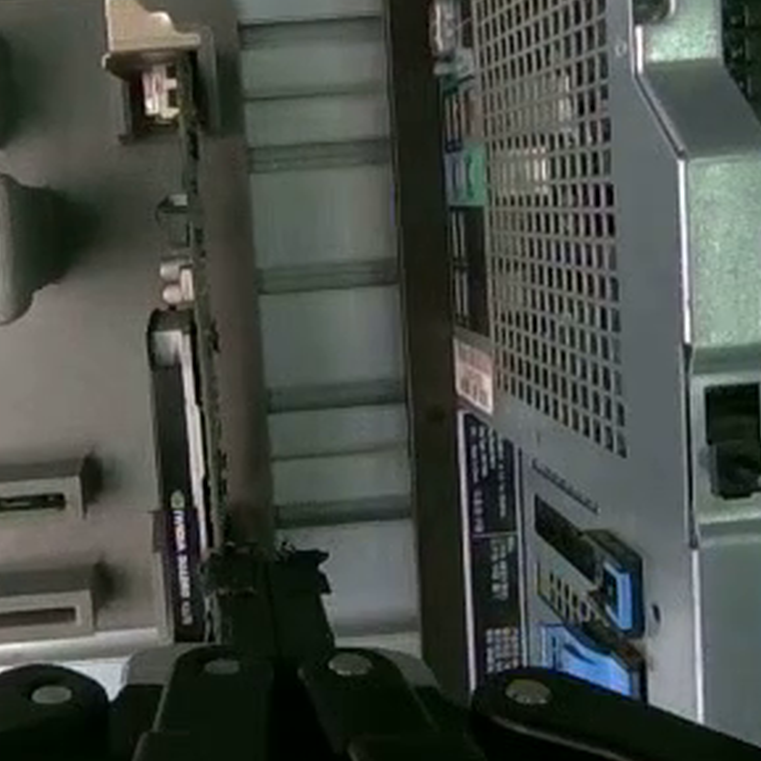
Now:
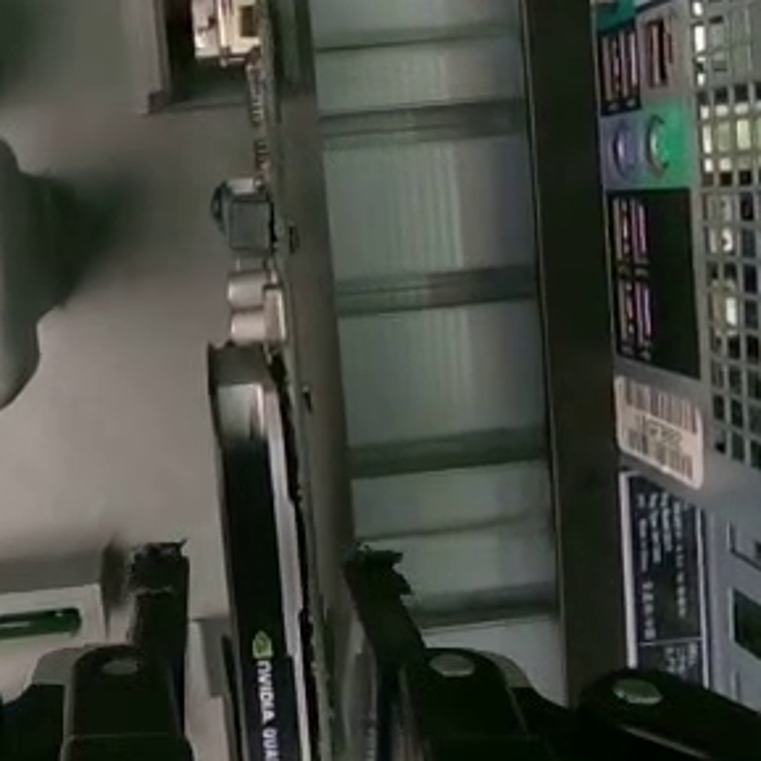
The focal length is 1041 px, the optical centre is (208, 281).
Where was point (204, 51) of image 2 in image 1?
[151, 111]
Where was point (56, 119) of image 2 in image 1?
[56, 146]
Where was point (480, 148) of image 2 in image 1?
[365, 172]
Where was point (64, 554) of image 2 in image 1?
[56, 459]
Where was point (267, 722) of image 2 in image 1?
[180, 551]
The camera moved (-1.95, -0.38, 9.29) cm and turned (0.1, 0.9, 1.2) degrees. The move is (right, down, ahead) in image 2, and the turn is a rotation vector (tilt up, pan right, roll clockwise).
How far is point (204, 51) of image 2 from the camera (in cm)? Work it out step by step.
Match in image 1: (151, 111)
Lens distortion: small
Without the rotation = (151, 111) rotated by (-0.1, -0.9, -1.2) degrees = (131, 114)
Disparity in x = 131 − 204 = -73 px
Pixels from centre = 131 − 208 = -77 px
Depth = (focal length × move right − pixels from centre × move ahead) / disparity = (1041 × (-1.95) − (-77) × 9.29) / (-73) = (-2029.95 − (-715.33)) / (-73) = -1314.62 / (-73) = 18.0 cm
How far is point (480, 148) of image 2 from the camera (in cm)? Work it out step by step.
Match in image 1: (365, 172)
Lens distortion: small
Without the rotation = (365, 172) rotated by (-0.1, -0.9, -1.2) degrees = (346, 171)
Disparity in x = 346 − 480 = -134 px
Pixels from centre = 346 − 208 = 138 px
Depth = (focal length × move right − pixels from centre × move ahead) / disparity = (1041 × (-1.95) − 138 × 9.29) / (-134) = (-2029.95 − 1282.02) / (-134) = -3311.97 / (-134) = 24.7 cm
